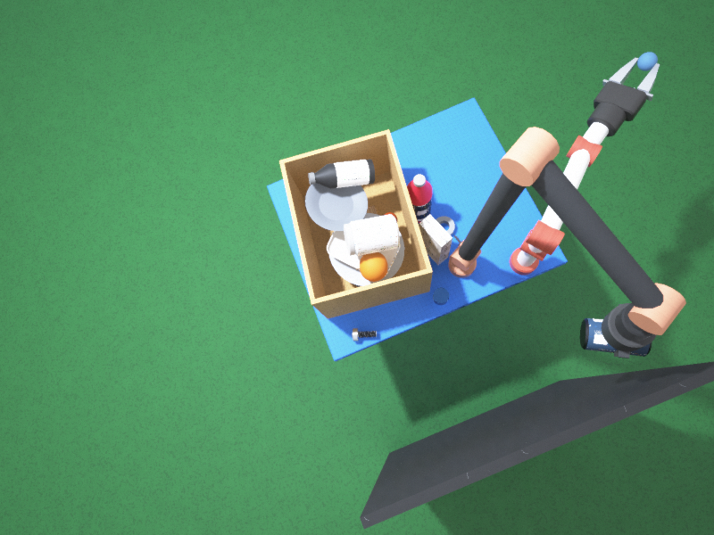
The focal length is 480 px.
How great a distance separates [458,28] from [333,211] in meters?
1.58

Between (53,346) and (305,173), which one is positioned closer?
(305,173)

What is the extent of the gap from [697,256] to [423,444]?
1349 millimetres

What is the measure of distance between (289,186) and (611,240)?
0.78 metres

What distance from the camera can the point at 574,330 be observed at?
1912 millimetres

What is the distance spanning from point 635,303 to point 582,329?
0.890ft

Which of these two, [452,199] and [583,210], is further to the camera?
[452,199]

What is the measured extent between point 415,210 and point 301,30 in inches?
63.28

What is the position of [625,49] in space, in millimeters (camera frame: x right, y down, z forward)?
(1237, -1006, 2211)

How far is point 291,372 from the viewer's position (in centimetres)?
199.7

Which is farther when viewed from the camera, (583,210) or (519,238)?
(519,238)

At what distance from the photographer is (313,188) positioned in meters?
1.28

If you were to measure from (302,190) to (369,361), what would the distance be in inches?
33.38

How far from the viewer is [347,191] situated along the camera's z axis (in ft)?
4.26

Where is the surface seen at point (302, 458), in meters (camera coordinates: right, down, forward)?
(-0.218, 0.760, 1.902)

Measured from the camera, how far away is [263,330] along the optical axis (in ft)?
6.75

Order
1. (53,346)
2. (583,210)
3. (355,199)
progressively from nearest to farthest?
(583,210) < (355,199) < (53,346)

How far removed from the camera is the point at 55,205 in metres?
2.34

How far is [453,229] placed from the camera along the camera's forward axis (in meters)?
1.37

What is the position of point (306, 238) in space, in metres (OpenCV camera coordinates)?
(-0.137, -0.079, 1.301)

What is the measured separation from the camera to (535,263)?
1.30m

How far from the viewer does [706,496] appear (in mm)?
1712

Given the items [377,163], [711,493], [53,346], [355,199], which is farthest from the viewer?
[53,346]
